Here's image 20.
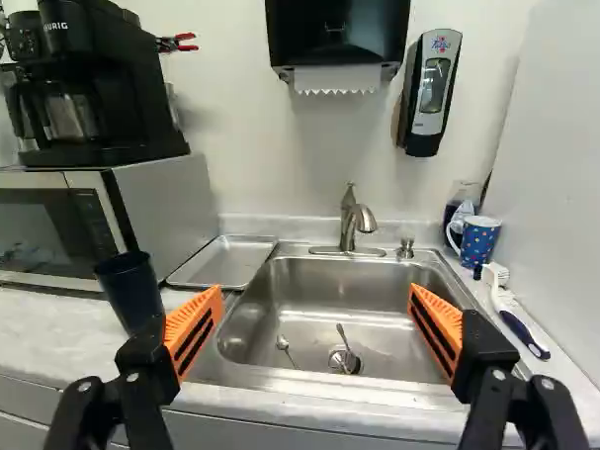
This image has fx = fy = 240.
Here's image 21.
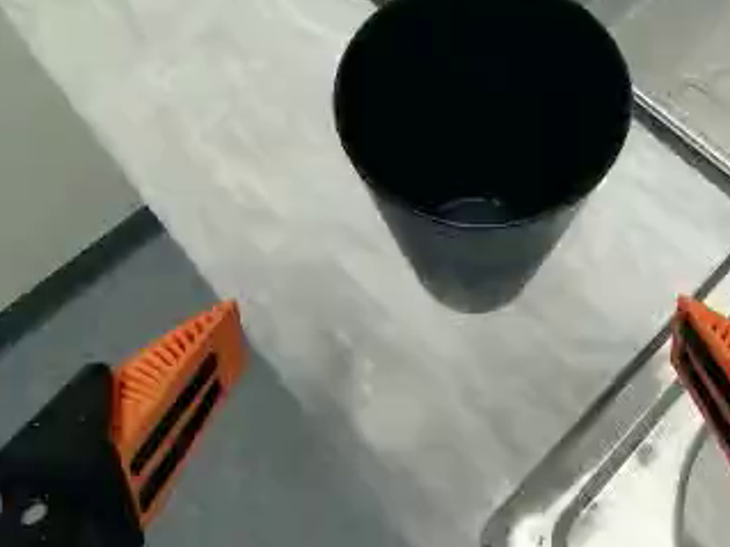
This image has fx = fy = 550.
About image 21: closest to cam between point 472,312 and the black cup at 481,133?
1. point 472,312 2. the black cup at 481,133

2.

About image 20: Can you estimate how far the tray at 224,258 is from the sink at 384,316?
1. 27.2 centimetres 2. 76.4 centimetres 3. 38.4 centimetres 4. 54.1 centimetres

4.

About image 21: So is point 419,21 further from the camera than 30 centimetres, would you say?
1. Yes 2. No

2.

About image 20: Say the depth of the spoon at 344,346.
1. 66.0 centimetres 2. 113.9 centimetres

1.

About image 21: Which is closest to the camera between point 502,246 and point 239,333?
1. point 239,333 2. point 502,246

2.

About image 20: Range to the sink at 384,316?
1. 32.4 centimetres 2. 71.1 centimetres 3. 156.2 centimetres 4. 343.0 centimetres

2.

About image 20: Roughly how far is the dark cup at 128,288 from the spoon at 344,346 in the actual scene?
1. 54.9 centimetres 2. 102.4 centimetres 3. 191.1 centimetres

1.

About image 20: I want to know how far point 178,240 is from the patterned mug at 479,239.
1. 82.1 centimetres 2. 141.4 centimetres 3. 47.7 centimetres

1.

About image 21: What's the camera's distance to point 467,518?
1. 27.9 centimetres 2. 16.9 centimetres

1.

